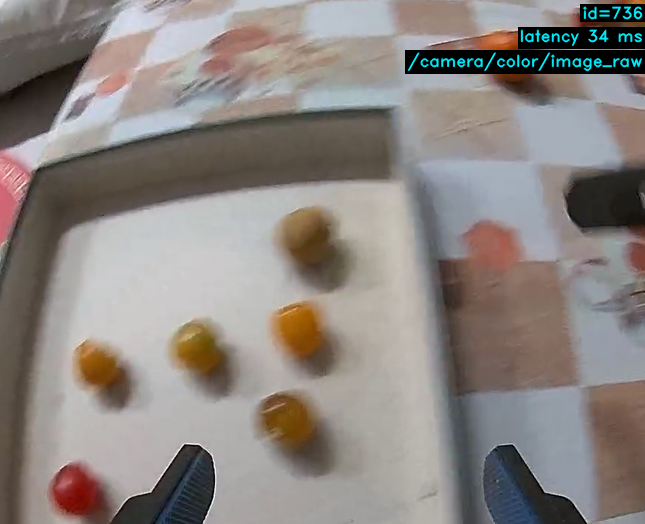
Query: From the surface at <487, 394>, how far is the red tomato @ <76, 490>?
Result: Approximately 7.0 in
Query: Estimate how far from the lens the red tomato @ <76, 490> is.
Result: Approximately 5.9 in
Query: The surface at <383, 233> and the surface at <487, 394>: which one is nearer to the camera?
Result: The surface at <487, 394>
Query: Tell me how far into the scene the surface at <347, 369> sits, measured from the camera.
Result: Approximately 7.3 in
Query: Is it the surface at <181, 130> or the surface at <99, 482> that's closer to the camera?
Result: The surface at <99, 482>
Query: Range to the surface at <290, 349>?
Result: Approximately 7.0 in
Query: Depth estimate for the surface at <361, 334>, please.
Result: Approximately 7.5 in
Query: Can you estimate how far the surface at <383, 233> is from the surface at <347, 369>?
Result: Approximately 2.7 in
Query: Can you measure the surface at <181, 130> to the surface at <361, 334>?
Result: Approximately 5.5 in
